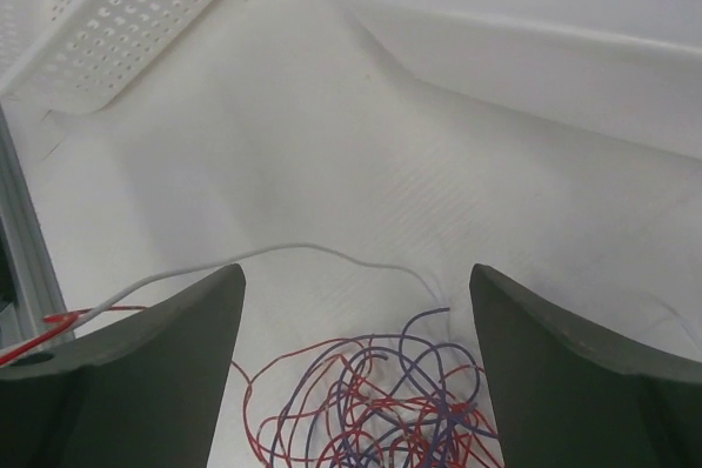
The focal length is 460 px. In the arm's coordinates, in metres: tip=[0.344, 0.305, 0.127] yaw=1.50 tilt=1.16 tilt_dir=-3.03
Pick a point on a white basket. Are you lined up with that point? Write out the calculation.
White basket: at (78, 15)
Spot straight below the gripper: (435, 310)
Error right in the picture ~ -0.205 m
Error up in the picture ~ 0.189 m
Picture right, in the arm's axes = (cos(yaw), sin(yaw)) = (cos(1.50), sin(1.50)) = (0.071, 0.997)
Picture up, in the arm's axes = (-sin(yaw), cos(yaw)) = (-0.997, 0.071)
Move = error right * picture right + error up * picture up = -0.205 * (0.071, 0.997) + 0.189 * (-0.997, 0.071) = (-0.203, -0.191) m
New position = tip + move = (0.344, 0.305) + (-0.203, -0.191) = (0.141, 0.114) m
Distance to move = sqrt((-0.203)**2 + (-0.191)**2) = 0.279 m
Lined up (within 0.02 m)? 0.279 >= 0.02, so no
